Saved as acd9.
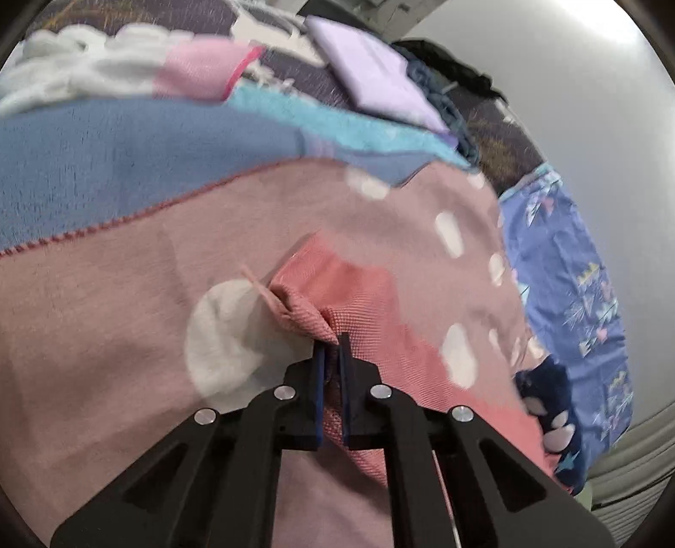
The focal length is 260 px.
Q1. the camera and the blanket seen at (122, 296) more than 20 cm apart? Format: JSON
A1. {"value": false}

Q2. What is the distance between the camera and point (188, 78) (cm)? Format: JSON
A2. {"value_cm": 9.7}

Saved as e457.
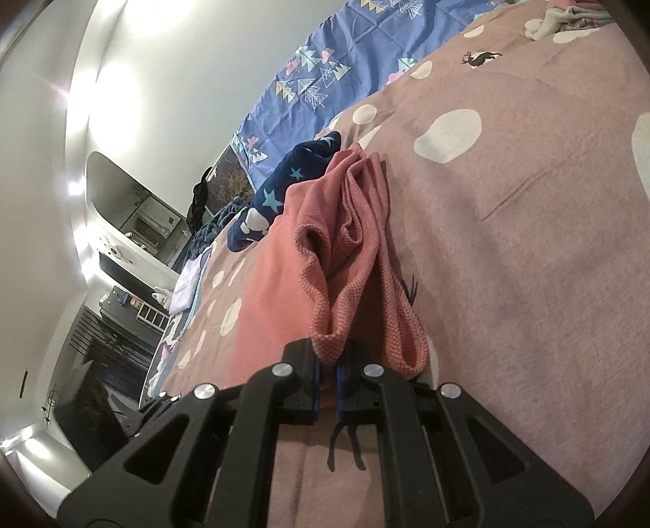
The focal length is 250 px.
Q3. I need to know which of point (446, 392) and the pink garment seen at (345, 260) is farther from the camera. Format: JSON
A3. {"value": "pink garment seen at (345, 260)"}

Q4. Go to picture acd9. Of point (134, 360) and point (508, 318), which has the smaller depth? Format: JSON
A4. {"value": "point (134, 360)"}

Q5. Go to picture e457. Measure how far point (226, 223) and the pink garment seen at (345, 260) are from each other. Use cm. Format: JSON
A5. {"value_cm": 124.0}

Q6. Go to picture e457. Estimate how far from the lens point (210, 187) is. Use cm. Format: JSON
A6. {"value_cm": 142.7}

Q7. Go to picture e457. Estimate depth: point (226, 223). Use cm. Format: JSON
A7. {"value_cm": 125.2}

